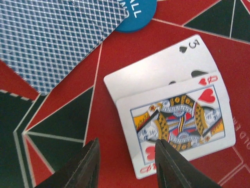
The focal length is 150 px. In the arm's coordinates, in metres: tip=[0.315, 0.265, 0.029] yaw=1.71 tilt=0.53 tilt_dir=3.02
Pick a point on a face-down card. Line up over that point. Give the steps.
Face-down card: pixel (50, 34)
Where the gripper would land: (124, 141)
Offset right in the picture ≈ -0.053 m
Offset up in the picture ≈ 0.076 m
Picture right, in the arm's axes = (cos(yaw), sin(yaw)) = (cos(1.71), sin(1.71)) = (-0.139, 0.990)
Picture up, in the arm's axes = (-sin(yaw), cos(yaw)) = (-0.990, -0.139)
Move = offset right · picture right + offset up · picture up = -0.053 · (-0.139, 0.990) + 0.076 · (-0.990, -0.139) = (-0.068, -0.063) m
Target = tip + move = (0.315, 0.265) + (-0.068, -0.063) = (0.247, 0.202) m
Length of the move = √((-0.068)² + (-0.063)²) = 0.093 m
Lined up before moving (within 0.02 m)? 0.093 ≥ 0.02, so no
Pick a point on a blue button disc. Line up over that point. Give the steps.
Blue button disc: pixel (134, 15)
Where the gripper would land: (124, 141)
Offset right in the picture ≈ 0.007 m
Offset up in the picture ≈ 0.093 m
Picture right, in the arm's axes = (cos(yaw), sin(yaw)) = (cos(1.71), sin(1.71)) = (-0.139, 0.990)
Picture up, in the arm's axes = (-sin(yaw), cos(yaw)) = (-0.990, -0.139)
Move = offset right · picture right + offset up · picture up = 0.007 · (-0.139, 0.990) + 0.093 · (-0.990, -0.139) = (-0.093, -0.006) m
Target = tip + move = (0.315, 0.265) + (-0.093, -0.006) = (0.222, 0.259) m
Length of the move = √((-0.093)² + (-0.006)²) = 0.093 m
Lined up before moving (within 0.02 m)? 0.093 ≥ 0.02, so no
